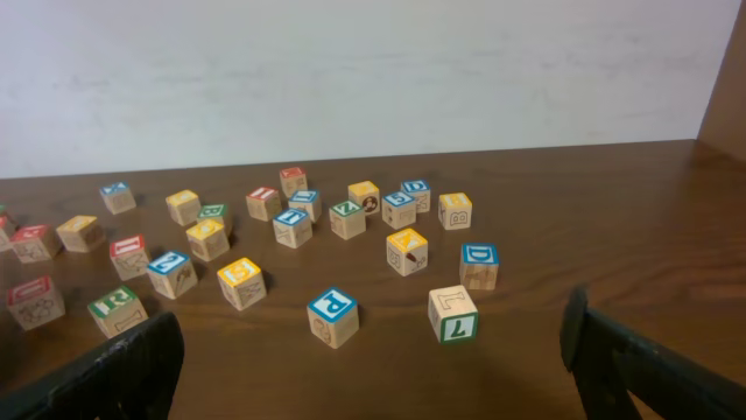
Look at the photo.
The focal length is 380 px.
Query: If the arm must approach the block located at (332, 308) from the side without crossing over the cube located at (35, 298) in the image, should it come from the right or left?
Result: Right.
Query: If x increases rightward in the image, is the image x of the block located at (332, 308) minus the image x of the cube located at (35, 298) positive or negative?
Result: Positive.
